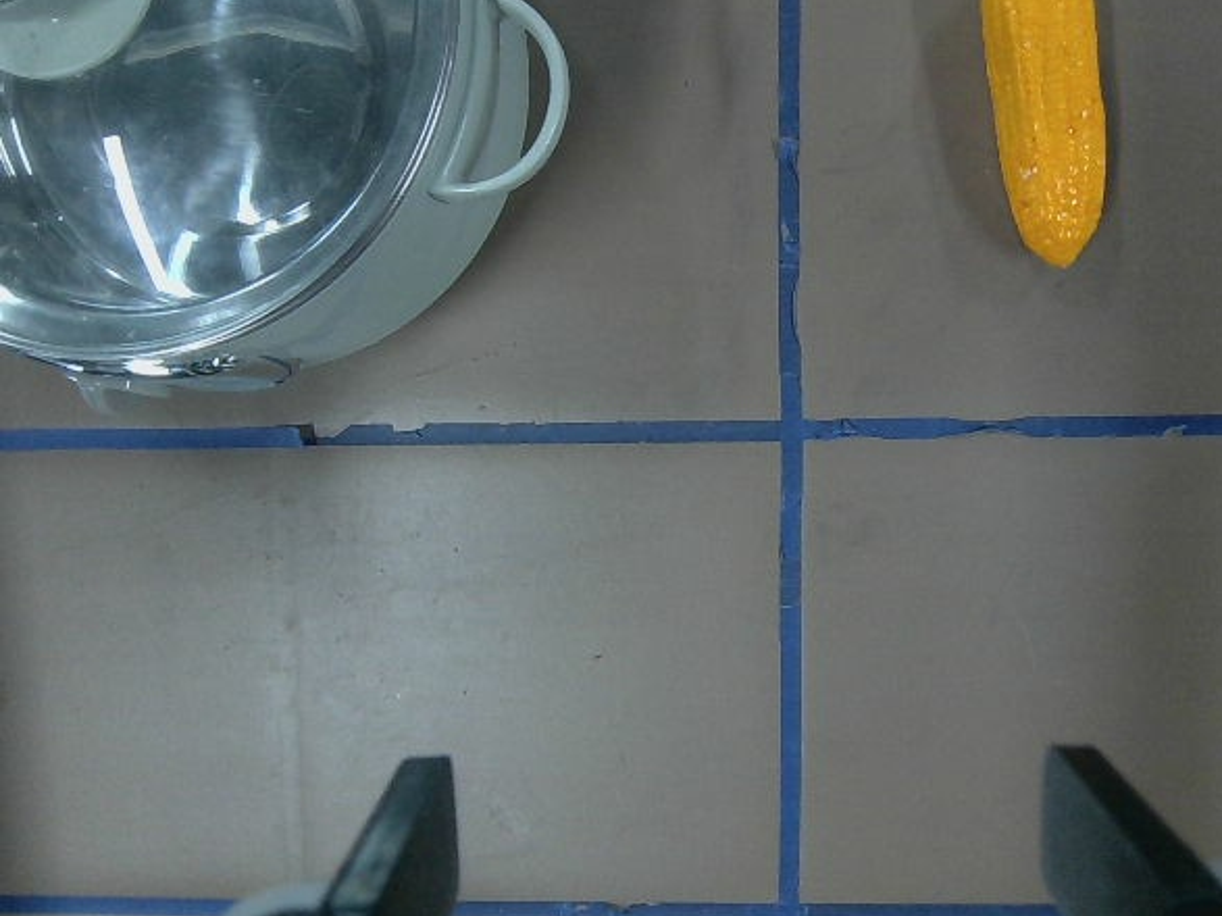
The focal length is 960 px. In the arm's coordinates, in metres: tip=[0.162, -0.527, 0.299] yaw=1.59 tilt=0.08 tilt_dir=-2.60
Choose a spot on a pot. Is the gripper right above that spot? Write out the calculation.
Pot: at (265, 121)
Where the gripper would land: (725, 533)
Offset right in the picture ≈ -0.186 m
Offset up in the picture ≈ 0.183 m
Picture right, in the arm's axes = (cos(yaw), sin(yaw)) = (cos(1.59), sin(1.59)) = (-0.019, 1.000)
Picture up, in the arm's axes = (-sin(yaw), cos(yaw)) = (-1.000, -0.019)
Move = offset right · picture right + offset up · picture up = -0.186 · (-0.019, 1.000) + 0.183 · (-1.000, -0.019) = (-0.179, -0.189) m
Target = tip + move = (0.162, -0.527) + (-0.179, -0.189) = (-0.017, -0.716) m
Length of the move = √((-0.179)² + (-0.189)²) = 0.260 m
Lined up (within 0.02 m)? 0.260 ≥ 0.02, so no
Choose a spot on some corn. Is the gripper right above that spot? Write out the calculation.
Corn: at (1037, 9)
Where the gripper would land: (725, 533)
Offset right in the picture ≈ 0.134 m
Offset up in the picture ≈ 0.224 m
Picture right, in the arm's axes = (cos(yaw), sin(yaw)) = (cos(1.59), sin(1.59)) = (-0.019, 1.000)
Picture up, in the arm's axes = (-sin(yaw), cos(yaw)) = (-1.000, -0.019)
Move = offset right · picture right + offset up · picture up = 0.134 · (-0.019, 1.000) + 0.224 · (-1.000, -0.019) = (-0.227, 0.130) m
Target = tip + move = (0.162, -0.527) + (-0.227, 0.130) = (-0.065, -0.397) m
Length of the move = √((-0.227)² + 0.130²) = 0.262 m
Lined up (within 0.02 m)? 0.262 ≥ 0.02, so no
